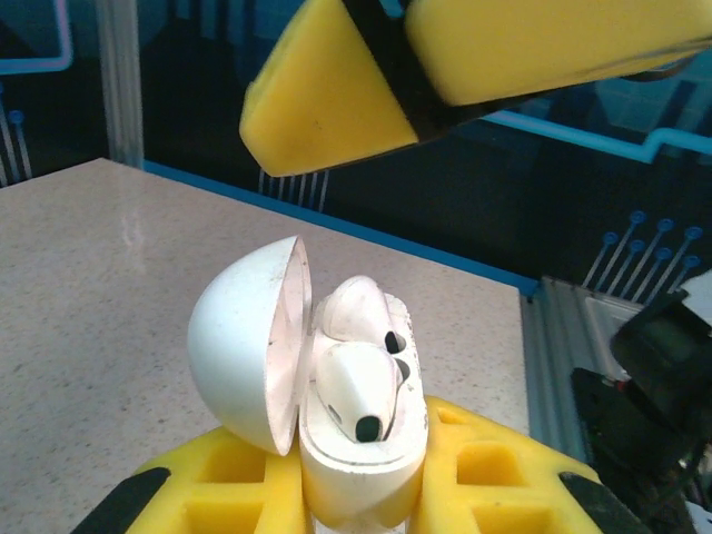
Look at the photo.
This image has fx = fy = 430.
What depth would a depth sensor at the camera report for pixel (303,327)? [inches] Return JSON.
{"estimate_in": 3.0}
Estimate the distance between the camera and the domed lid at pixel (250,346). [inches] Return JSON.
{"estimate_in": 2.3}
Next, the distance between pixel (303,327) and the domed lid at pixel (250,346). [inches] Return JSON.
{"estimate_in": 0.7}
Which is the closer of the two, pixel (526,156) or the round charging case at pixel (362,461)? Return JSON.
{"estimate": "round charging case at pixel (362,461)"}
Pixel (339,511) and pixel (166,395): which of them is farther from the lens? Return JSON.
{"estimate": "pixel (166,395)"}
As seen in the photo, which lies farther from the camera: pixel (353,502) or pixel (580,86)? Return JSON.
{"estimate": "pixel (580,86)"}
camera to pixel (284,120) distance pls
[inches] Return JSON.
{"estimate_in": 4.7}
